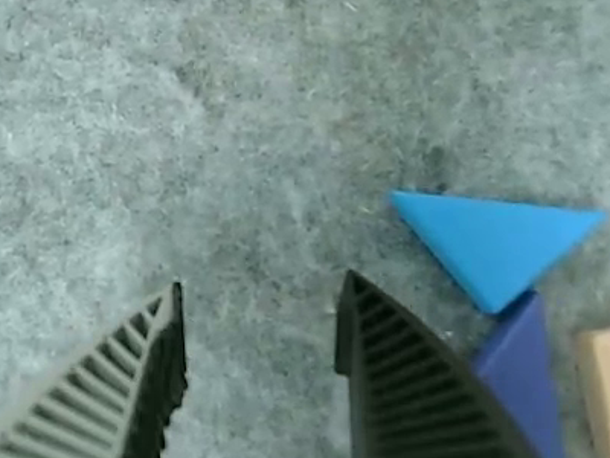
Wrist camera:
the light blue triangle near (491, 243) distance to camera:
15.3 cm
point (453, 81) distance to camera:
16.7 cm
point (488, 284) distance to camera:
15.2 cm
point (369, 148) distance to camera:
16.3 cm
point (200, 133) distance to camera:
15.9 cm
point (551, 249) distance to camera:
15.4 cm
